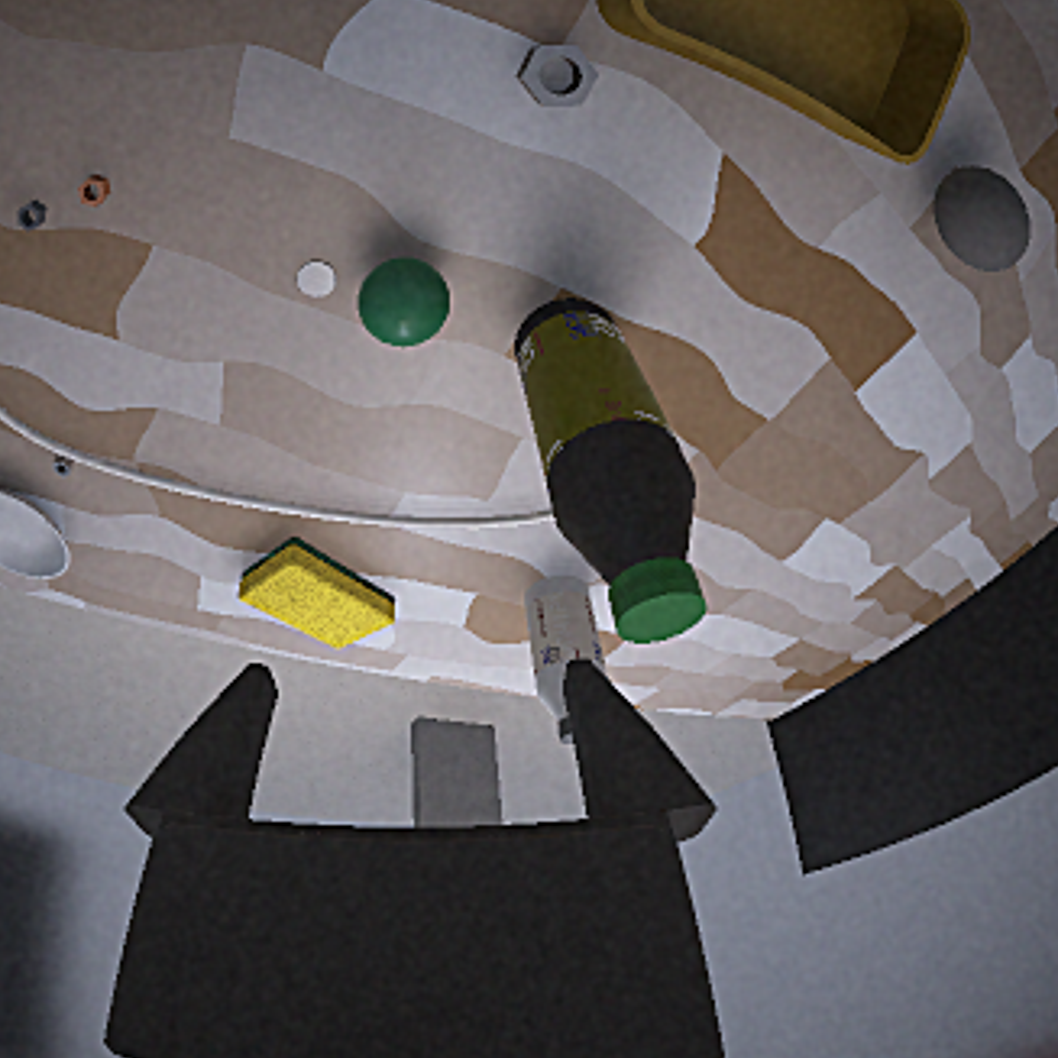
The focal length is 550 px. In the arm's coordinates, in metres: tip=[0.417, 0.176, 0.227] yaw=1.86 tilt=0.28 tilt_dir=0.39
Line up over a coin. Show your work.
Coin: pixel (315, 279)
Where the gripper would land: (416, 327)
Error right in the picture ≈ -0.045 m
Error up in the picture ≈ 0.031 m
Picture right, in the arm's axes = (cos(yaw), sin(yaw)) = (cos(1.86), sin(1.86)) = (-0.285, 0.958)
Picture up, in the arm's axes = (-sin(yaw), cos(yaw)) = (-0.958, -0.285)
Move = error right * picture right + error up * picture up = -0.045 * (-0.285, 0.958) + 0.031 * (-0.958, -0.285) = (-0.017, -0.052) m
Goal = tip + move = (0.417, 0.176) + (-0.017, -0.052) = (0.400, 0.124) m
Distance to move = sqrt((-0.017)^2 + (-0.052)^2) = 0.055 m
Lined up before the move (within 0.02 m)? 0.055 >= 0.02, so no
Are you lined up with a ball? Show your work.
Ball: pixel (402, 302)
Where the gripper would land: (416, 327)
Error right in the picture ≈ -0.004 m
Error up in the picture ≈ 0.032 m
Picture right, in the arm's axes = (cos(yaw), sin(yaw)) = (cos(1.86), sin(1.86)) = (-0.285, 0.958)
Picture up, in the arm's axes = (-sin(yaw), cos(yaw)) = (-0.958, -0.285)
Move = error right * picture right + error up * picture up = -0.004 * (-0.285, 0.958) + 0.032 * (-0.958, -0.285) = (-0.030, -0.013) m
Goal = tip + move = (0.417, 0.176) + (-0.030, -0.013) = (0.387, 0.163) m
Distance to move = sqrt((-0.030)^2 + (-0.013)^2) = 0.033 m
Lined up (within 0.02 m)? 0.033 >= 0.02, so no
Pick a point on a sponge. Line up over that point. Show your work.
Sponge: pixel (315, 593)
Where the gripper would land: (416, 327)
Error right in the picture ≈ -0.083 m
Error up in the picture ≈ -0.186 m
Picture right, in the arm's axes = (cos(yaw), sin(yaw)) = (cos(1.86), sin(1.86)) = (-0.285, 0.958)
Picture up, in the arm's axes = (-sin(yaw), cos(yaw)) = (-0.958, -0.285)
Move = error right * picture right + error up * picture up = -0.083 * (-0.285, 0.958) + (-0.186) * (-0.958, -0.285) = (0.202, -0.027) m
Goal = tip + move = (0.417, 0.176) + (0.202, -0.027) = (0.619, 0.149) m
Distance to move = sqrt(0.202^2 + (-0.027)^2) = 0.204 m
Lined up before the move (within 0.02 m)? 0.204 >= 0.02, so no
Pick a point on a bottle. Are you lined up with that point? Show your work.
Bottle: pixel (613, 467)
Where the gripper would land: (416, 327)
Error right in the picture ≈ 0.064 m
Error up in the picture ≈ 0.011 m (measured in the arm's xy plane; from this camera angle, the point appears below the landing spot)
Picture right, in the arm's axes = (cos(yaw), sin(yaw)) = (cos(1.86), sin(1.86)) = (-0.285, 0.958)
Picture up, in the arm's axes = (-sin(yaw), cos(yaw)) = (-0.958, -0.285)
Move = error right * picture right + error up * picture up = 0.064 * (-0.285, 0.958) + 0.011 * (-0.958, -0.285) = (-0.029, 0.058) m
Goal = tip + move = (0.417, 0.176) + (-0.029, 0.058) = (0.388, 0.234) m
Distance to move = sqrt((-0.029)^2 + 0.058^2) = 0.065 m
Lined up (within 0.02 m)? 0.065 >= 0.02, so no
